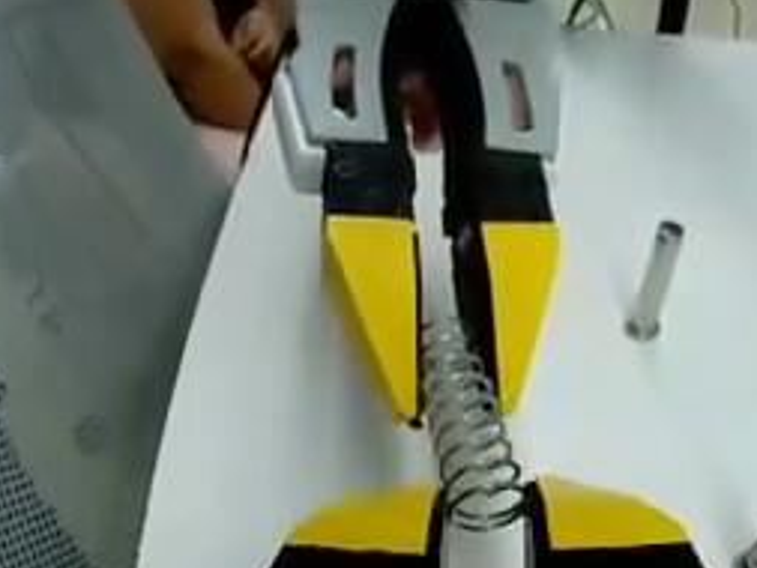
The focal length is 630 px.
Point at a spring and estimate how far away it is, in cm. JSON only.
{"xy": [483, 491], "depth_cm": 12.0}
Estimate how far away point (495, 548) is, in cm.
19.4
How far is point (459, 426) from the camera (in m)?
0.13
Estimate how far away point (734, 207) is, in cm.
37.4
